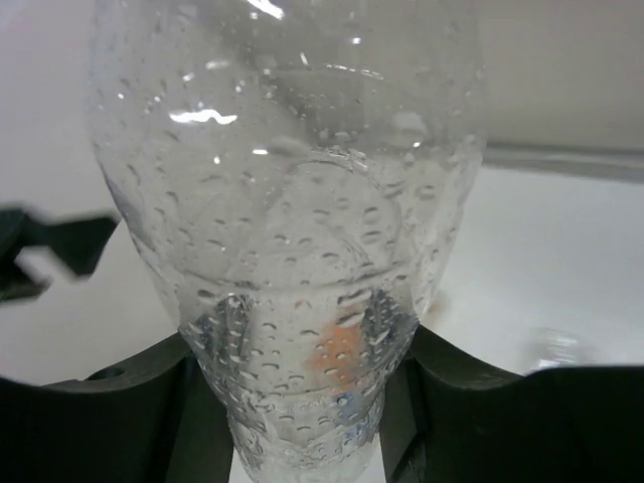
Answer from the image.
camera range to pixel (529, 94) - 519 mm
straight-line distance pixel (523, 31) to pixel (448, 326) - 356 mm
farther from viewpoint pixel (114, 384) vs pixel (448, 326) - pixel (448, 326)
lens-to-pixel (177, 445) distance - 73 mm
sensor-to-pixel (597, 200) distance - 465 mm
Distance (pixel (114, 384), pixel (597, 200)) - 542 mm
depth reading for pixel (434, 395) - 62 mm
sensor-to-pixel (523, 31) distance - 446 mm
